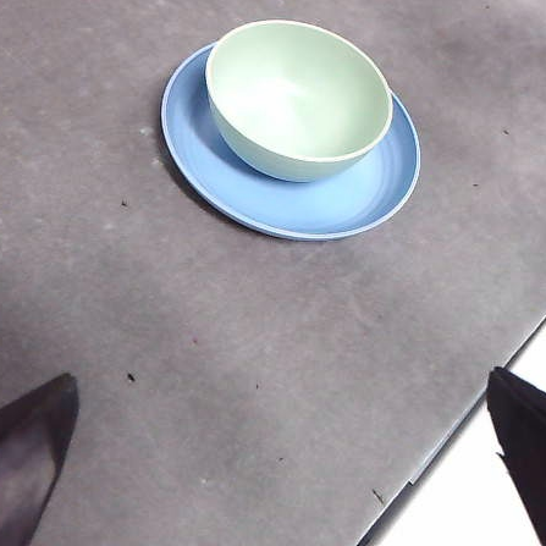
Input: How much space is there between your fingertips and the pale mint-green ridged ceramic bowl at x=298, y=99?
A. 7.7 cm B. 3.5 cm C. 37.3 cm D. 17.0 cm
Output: C.
